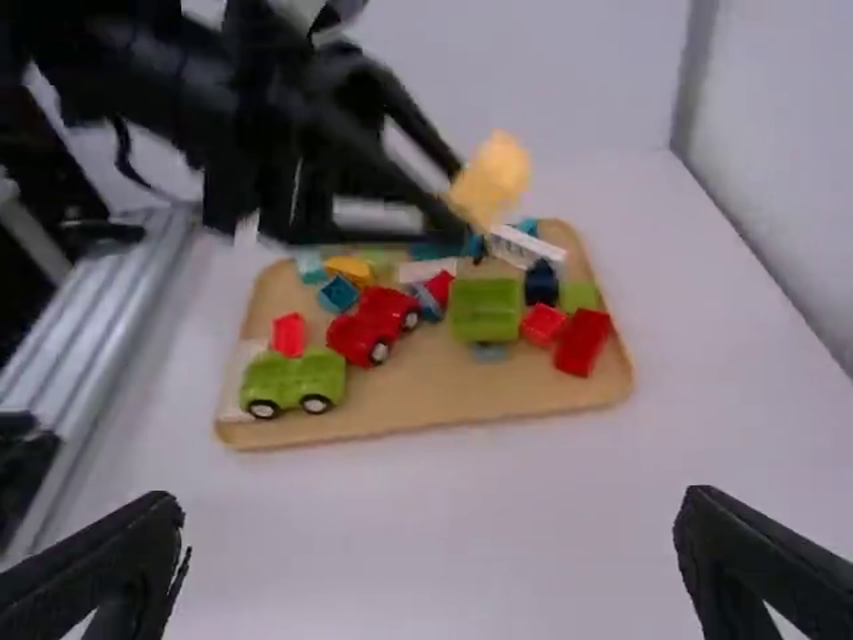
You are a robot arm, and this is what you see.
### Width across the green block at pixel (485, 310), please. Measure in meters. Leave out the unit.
0.070

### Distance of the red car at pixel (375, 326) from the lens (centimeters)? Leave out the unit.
51.0

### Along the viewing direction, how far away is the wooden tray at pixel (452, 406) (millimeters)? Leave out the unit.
463

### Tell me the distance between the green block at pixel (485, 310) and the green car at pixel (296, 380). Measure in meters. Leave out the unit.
0.187

